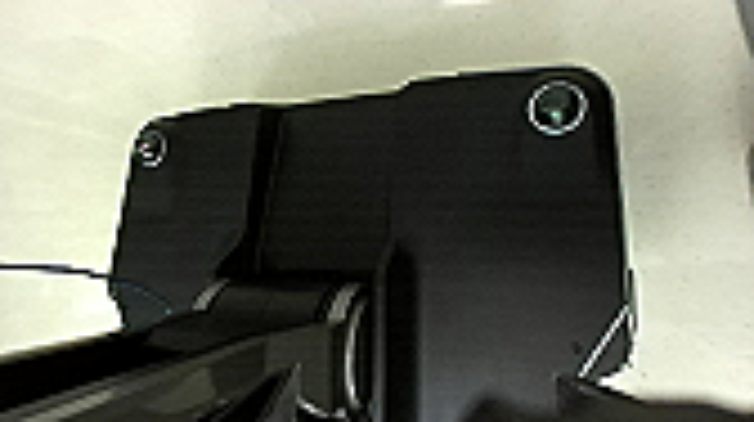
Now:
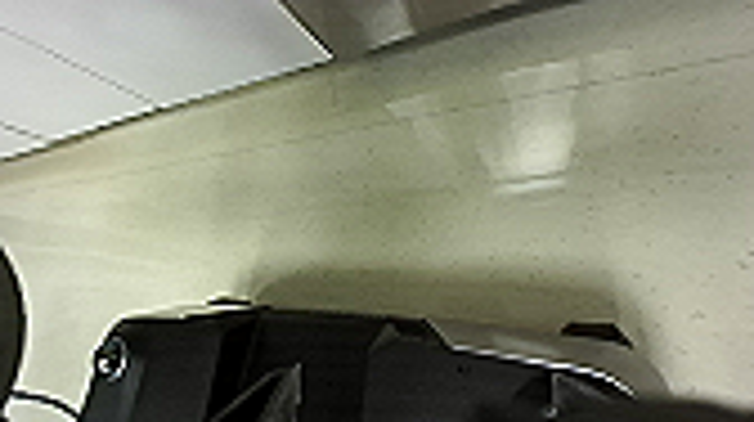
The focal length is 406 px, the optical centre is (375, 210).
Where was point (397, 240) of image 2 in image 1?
[386, 75]
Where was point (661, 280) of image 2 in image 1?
[603, 81]
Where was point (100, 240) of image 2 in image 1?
[68, 111]
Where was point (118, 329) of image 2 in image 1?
[154, 123]
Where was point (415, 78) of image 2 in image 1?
out of view
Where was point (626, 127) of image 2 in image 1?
out of view
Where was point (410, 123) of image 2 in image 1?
out of view
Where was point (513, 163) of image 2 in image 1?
out of view
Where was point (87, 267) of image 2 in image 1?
[57, 139]
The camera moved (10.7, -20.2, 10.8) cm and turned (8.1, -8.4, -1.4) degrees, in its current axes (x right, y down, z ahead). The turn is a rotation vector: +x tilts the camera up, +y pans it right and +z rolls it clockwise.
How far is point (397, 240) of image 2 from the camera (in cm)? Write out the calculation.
Match in image 1: (386, 75)
Lens distortion: small
Corrected for the turn = (386, 75) rotated by (-8.1, 8.4, 1.4) degrees = (447, 136)
Disparity in y = 136 - 240 = -104 px
Pixels from centre = 136 - 210 = -74 px
Depth = (focal length * move down - pixels from centre * move ahead) / disparity = (406 * (-20.2) - (-74) * 10.8) / (-104) = (-8201.2 - (-799.2)) / (-104) = -7402 / (-104) = 71.2 cm
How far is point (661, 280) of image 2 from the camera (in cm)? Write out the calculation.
Match in image 1: (603, 81)
Lens distortion: small
Corrected for the turn = (603, 81) rotated by (-8.1, 8.4, 1.4) degrees = (682, 139)
Disparity in y = 139 - 280 = -141 px
Pixels from centre = 139 - 210 = -71 px
Depth = (focal length * move down - pixels from centre * move ahead) / disparity = (406 * (-20.2) - (-71) * 10.8) / (-141) = (-8201.2 - (-766.8)) / (-141) = -7434.4 / (-141) = 52.7 cm
